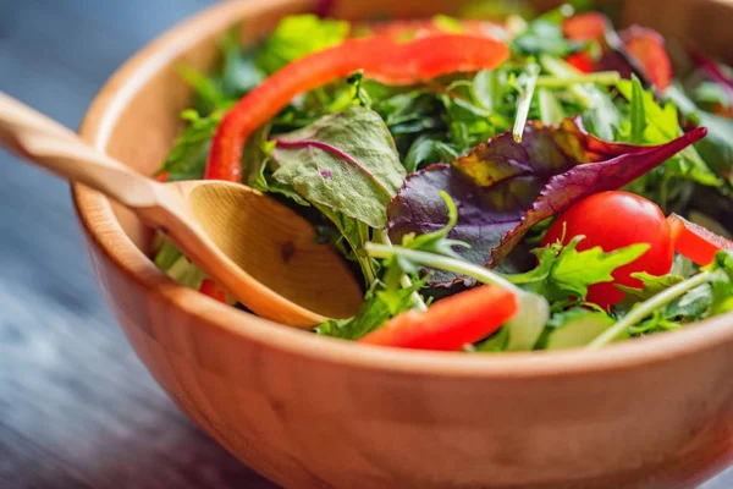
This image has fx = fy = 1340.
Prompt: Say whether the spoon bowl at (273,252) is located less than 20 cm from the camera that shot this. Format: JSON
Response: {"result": false}

